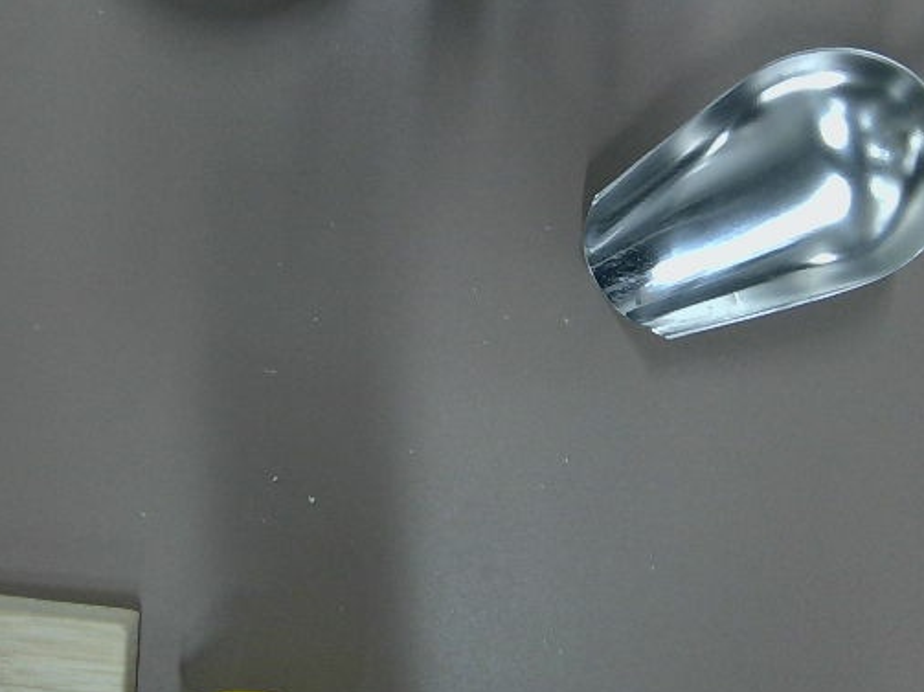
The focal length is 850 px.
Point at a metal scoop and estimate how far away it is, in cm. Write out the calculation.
Pixel: (811, 178)
Edge pixels: (761, 69), (836, 292)
Span in the image = sqrt((836 - 761)**2 + (292 - 69)**2) = 235 px
Real span ~ 9.8 cm
Distance from the camera = focal length * real span / span in the image = 850 * 9.8 / 235 = 35.4 cm
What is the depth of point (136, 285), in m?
0.397
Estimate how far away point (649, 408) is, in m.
0.381
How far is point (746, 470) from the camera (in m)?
0.378
